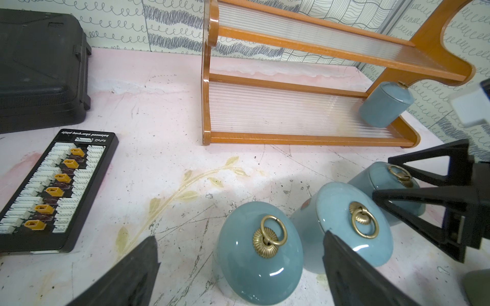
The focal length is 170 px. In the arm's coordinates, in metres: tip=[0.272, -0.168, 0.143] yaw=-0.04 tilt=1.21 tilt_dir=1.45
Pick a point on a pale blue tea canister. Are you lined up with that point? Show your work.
Pale blue tea canister: pixel (257, 254)
Where the gripper would land if lowered straight down: (227, 266)
Error right in the picture: about 0.021 m
Error up in the picture: about 0.007 m
Picture right, in the arm's axes = (cos(yaw), sin(yaw)) = (cos(-0.04), sin(-0.04)) = (0.999, -0.040)
Picture up, in the arm's axes = (-sin(yaw), cos(yaw)) = (0.040, 0.999)
Move = error right * picture right + error up * picture up = 0.021 * (0.999, -0.040) + 0.007 * (0.040, 0.999) = (0.021, 0.006) m
Target = tip + move = (0.272, -0.168) + (0.021, 0.006) = (0.293, -0.162) m
Length of the move = sqrt(0.021^2 + 0.006^2) = 0.022 m
Lined up (within 0.02 m)? 0.022 >= 0.02, so no
